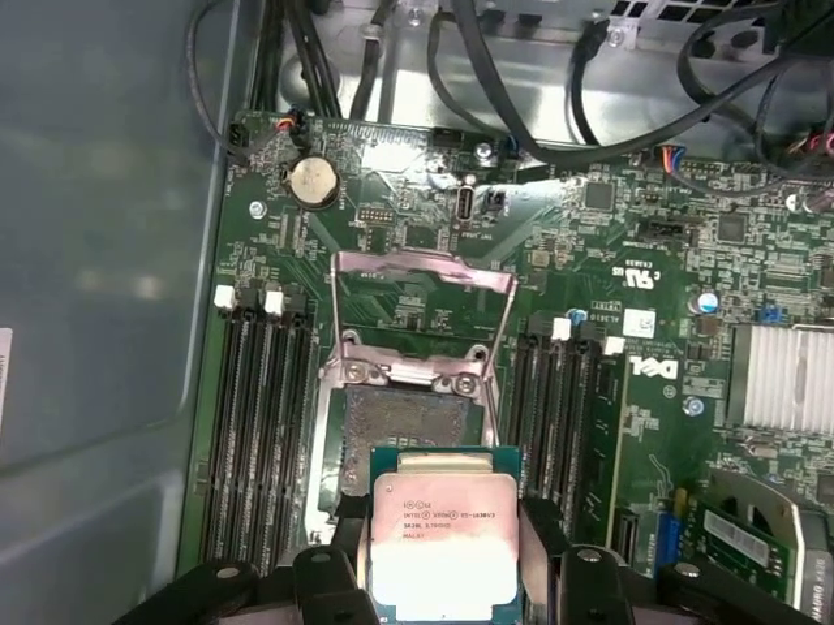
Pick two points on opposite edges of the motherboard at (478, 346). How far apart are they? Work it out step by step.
True size ≈ 25.4 cm
Edge pixels: (205, 344), (814, 349)
Size in the image = √((814 − 205)² + (349 − 344)²) = 609 px
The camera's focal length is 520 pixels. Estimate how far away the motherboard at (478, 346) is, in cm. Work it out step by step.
Distance from the camera = focal length × true size / size in the image = 520 × 25.4 / 609 = 21.7 cm
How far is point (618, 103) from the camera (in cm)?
23.7
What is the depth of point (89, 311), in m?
0.149
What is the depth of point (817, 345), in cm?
21.1
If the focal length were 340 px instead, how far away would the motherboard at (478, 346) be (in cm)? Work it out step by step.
Distance from the camera = focal length × true size / size in the image = 340 × 25.4 / 609 = 14.2 cm
